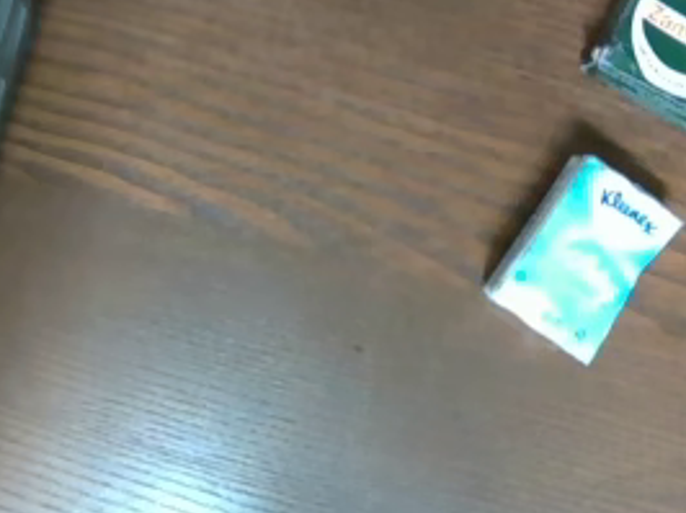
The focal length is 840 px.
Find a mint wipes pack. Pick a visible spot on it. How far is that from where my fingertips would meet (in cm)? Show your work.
Where the fingertips would meet: pixel (287, 501), depth ≈ 9.5 cm
Mint wipes pack: pixel (602, 230), depth ≈ 34.8 cm
Ahead = object depth − fingertip depth = 34.8 − 9.5 = 25.3 cm
Right of the fingertips ≈ 12.8 cm
Down from the fingertips ≈ -2.3 cm
Total distance = √(ahead² + right² + down²) = √(25.3² + 12.8² + (-2.3)²) = 28.4 cm
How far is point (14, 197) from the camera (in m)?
0.384
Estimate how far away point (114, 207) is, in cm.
38.4
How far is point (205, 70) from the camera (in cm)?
38.5
